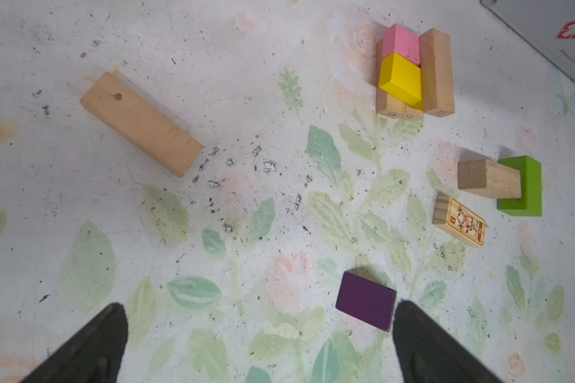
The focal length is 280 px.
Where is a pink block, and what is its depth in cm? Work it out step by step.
Location: (401, 43)
Edge pixels: (383, 39), (419, 48)
Apparent span = sqrt((419 - 383)**2 + (48 - 39)**2) = 37 px
Real span ~ 3.7 cm
Distance from the camera = focal length * real span / apparent span = 280 * 3.7 / 37 = 28.0 cm
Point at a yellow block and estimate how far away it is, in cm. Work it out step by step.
Location: (401, 74)
Edge pixels: (380, 66), (421, 90)
Apparent span = sqrt((421 - 380)**2 + (90 - 66)**2) = 48 px
Real span ~ 4.4 cm
Distance from the camera = focal length * real span / apparent span = 280 * 4.4 / 48 = 25.7 cm
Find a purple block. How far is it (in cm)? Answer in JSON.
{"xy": [365, 300], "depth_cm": 22.7}
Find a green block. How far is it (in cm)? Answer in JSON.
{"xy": [526, 206], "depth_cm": 31.0}
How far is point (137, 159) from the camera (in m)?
0.191
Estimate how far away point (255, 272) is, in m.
0.212
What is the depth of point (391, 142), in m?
0.285
